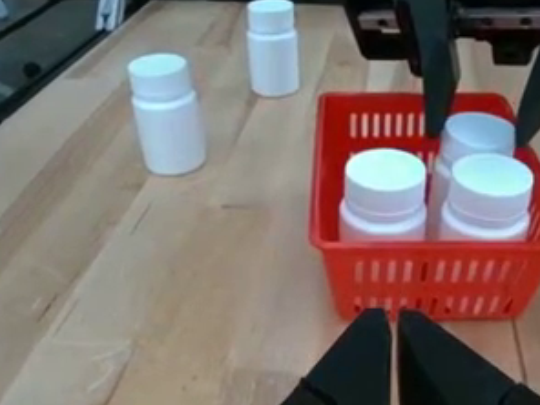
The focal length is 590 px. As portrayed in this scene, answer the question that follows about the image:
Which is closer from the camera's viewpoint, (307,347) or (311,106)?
(307,347)

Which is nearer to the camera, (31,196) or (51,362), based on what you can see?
(51,362)

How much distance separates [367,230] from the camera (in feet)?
0.824

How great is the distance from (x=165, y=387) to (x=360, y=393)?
0.207m

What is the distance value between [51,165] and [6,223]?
2.63 inches

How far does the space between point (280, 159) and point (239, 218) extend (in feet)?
0.240

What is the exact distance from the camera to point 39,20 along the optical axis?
341.9 centimetres

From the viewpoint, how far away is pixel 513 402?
0.065 meters

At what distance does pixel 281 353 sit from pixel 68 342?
0.330ft

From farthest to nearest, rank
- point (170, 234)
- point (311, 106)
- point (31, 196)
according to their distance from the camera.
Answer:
point (311, 106) → point (31, 196) → point (170, 234)

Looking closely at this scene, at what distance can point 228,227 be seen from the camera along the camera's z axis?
1.168 feet

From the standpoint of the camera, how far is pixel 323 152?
315mm

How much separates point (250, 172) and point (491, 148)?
0.591ft

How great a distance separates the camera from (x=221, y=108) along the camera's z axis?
0.492m

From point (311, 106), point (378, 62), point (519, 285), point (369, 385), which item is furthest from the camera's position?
point (378, 62)

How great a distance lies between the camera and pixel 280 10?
18.61 inches

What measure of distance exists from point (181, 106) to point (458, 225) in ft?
0.667

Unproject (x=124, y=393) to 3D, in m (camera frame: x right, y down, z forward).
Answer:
(-0.061, 0.082, 0.260)

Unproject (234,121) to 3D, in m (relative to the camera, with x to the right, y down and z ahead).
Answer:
(-0.026, -0.062, 0.471)

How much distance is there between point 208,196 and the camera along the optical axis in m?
0.384

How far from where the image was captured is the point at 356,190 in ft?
0.819

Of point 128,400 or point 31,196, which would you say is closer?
point 128,400

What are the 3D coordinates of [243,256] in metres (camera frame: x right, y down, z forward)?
(-0.013, 0.030, 0.332)
